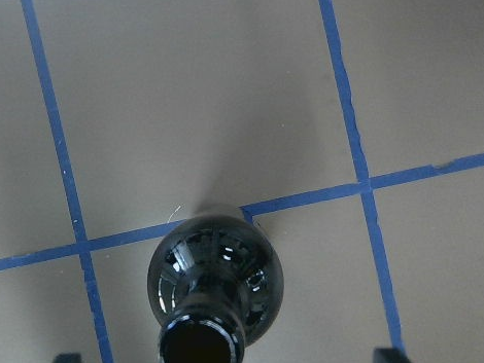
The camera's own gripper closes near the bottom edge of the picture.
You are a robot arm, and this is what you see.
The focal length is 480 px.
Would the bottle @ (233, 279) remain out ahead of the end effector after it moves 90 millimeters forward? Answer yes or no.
no
